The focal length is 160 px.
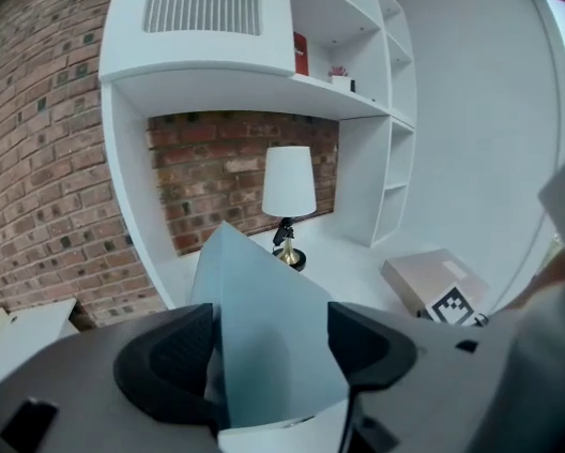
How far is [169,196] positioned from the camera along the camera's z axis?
1.485 feet

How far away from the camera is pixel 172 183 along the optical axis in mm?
444

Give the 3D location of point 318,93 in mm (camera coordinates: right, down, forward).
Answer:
(87, -305, 306)

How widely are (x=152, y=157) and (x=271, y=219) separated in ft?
1.64

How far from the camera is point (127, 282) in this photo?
44.8 centimetres

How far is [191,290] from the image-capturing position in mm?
438

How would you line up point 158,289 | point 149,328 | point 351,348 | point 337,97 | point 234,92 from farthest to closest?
1. point 337,97
2. point 234,92
3. point 158,289
4. point 351,348
5. point 149,328

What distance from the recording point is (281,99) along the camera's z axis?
0.34m

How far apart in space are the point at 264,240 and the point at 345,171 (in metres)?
0.45

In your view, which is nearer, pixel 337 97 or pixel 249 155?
pixel 337 97

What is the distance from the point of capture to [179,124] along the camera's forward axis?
0.39 m

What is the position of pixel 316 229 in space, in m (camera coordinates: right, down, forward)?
(0.158, 0.015, 0.753)

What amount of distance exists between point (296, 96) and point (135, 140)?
1.225ft

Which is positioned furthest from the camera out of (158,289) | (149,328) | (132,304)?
(132,304)

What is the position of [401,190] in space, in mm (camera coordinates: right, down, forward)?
(588, -175, 691)

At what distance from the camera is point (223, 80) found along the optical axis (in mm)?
212

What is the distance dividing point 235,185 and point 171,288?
0.40 m

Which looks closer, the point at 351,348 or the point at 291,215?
the point at 351,348

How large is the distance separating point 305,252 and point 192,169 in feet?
1.67

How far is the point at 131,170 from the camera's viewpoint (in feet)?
0.65

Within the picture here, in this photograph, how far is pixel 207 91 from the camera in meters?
0.24

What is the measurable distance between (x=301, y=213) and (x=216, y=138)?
369 mm

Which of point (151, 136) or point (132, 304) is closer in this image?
point (151, 136)
